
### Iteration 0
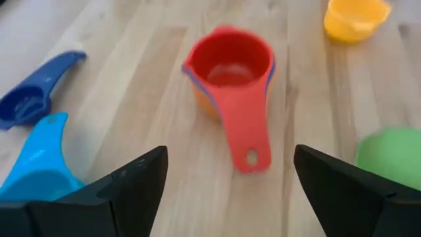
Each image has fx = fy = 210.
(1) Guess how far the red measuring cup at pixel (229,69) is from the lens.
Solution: Approx. 23.8 centimetres.

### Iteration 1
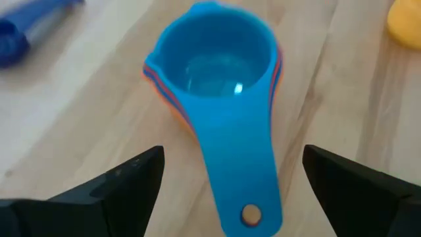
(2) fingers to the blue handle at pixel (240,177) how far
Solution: Approx. 1.1 centimetres.
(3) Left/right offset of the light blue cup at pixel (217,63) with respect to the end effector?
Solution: Left by 0.6 centimetres.

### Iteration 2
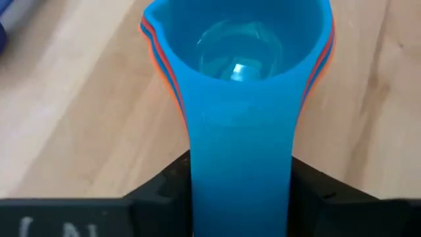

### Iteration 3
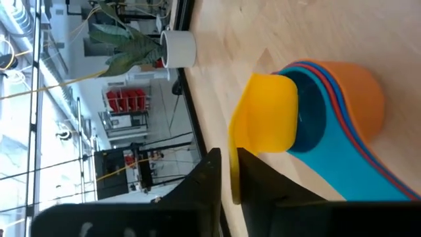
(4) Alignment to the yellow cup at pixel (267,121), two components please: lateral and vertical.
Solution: Right by 2.9 centimetres; up by 0.2 centimetres.
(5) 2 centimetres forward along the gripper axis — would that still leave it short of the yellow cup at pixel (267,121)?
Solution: Yep.
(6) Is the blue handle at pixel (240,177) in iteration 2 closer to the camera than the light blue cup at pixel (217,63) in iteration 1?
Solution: Yep.
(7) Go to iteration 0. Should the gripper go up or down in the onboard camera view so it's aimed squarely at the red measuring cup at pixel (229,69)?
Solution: Up.
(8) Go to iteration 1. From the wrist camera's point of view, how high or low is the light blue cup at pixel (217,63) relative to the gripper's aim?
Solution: Up by 4.1 centimetres.
